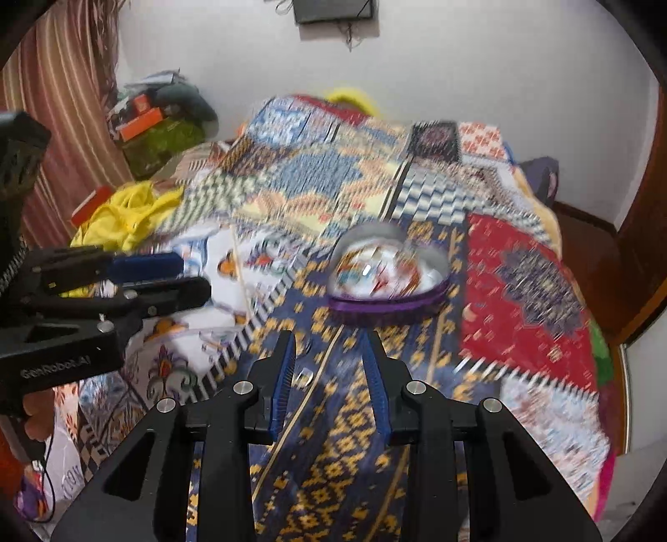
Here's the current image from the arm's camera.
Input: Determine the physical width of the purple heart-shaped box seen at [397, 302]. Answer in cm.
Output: Approximately 9 cm
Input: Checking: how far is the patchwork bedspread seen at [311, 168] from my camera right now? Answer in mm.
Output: Approximately 345 mm
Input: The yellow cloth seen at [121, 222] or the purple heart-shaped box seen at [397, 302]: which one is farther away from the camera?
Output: The yellow cloth
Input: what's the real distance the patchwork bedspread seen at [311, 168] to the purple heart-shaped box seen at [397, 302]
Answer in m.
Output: Approximately 0.26 m
